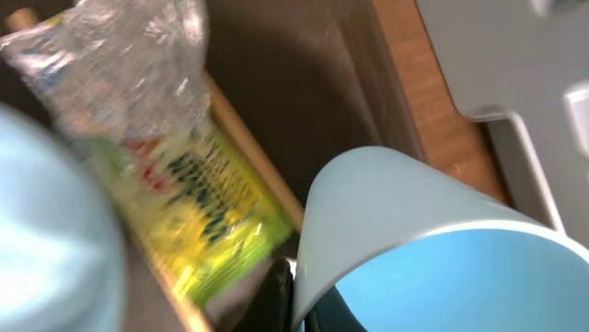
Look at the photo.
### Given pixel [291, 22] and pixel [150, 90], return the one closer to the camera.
pixel [150, 90]

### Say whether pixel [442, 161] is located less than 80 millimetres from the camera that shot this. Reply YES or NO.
NO

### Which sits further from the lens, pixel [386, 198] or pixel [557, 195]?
pixel [557, 195]

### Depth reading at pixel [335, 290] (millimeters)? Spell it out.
seventy millimetres

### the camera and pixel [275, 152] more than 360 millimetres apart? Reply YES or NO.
NO

